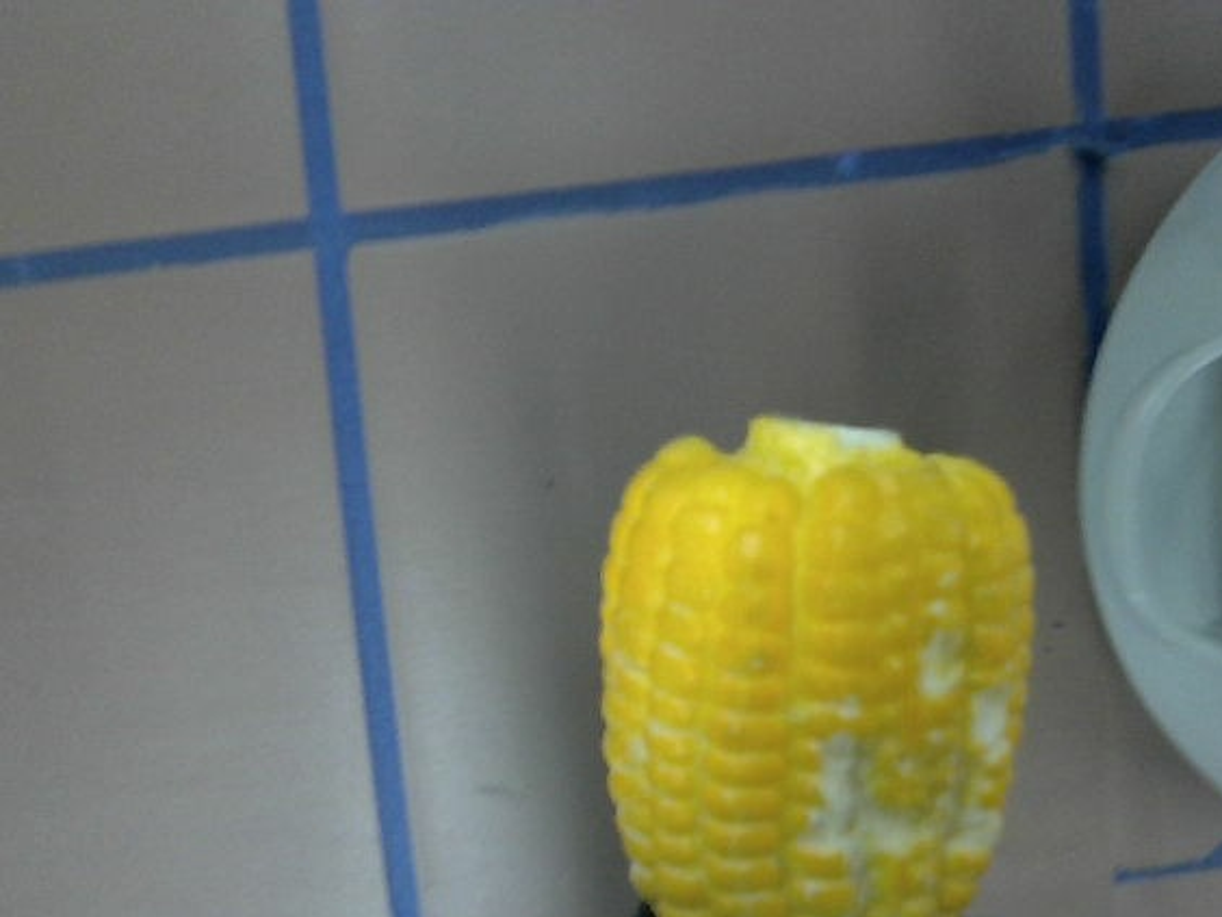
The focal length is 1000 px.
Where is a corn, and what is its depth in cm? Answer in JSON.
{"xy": [815, 590], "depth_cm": 10.6}
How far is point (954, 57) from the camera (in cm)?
32.0
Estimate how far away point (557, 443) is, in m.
0.326
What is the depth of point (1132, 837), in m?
0.340
